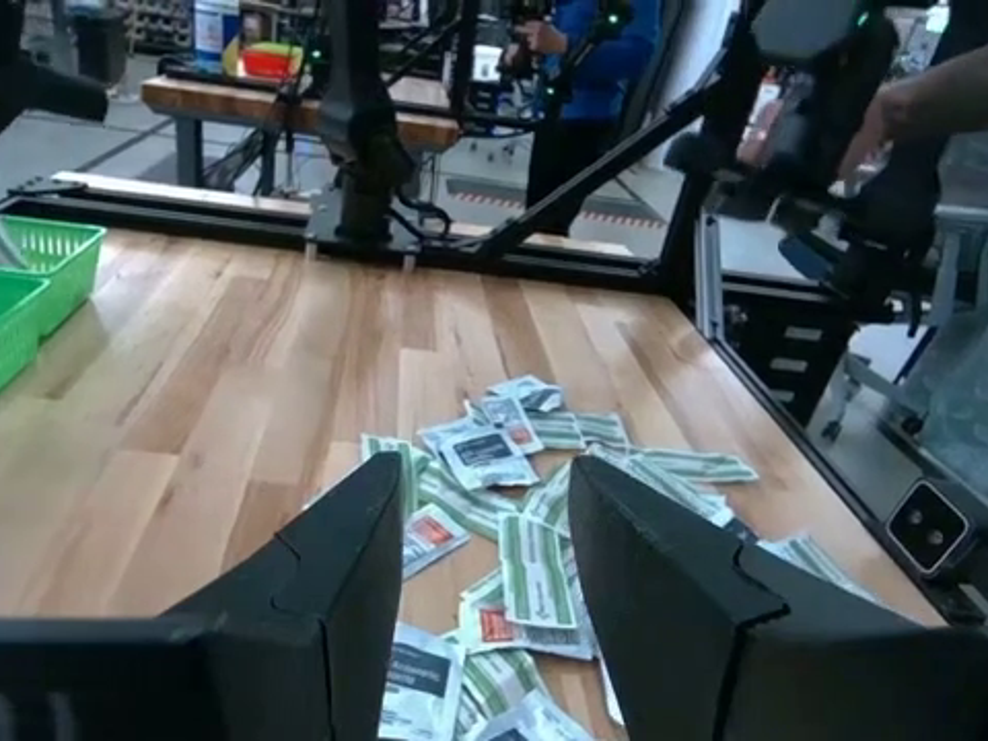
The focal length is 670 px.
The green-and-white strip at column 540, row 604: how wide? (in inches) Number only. 1.4
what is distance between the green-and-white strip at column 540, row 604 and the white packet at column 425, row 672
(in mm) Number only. 76
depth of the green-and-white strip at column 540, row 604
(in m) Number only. 0.344
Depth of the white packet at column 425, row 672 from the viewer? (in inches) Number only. 11.8
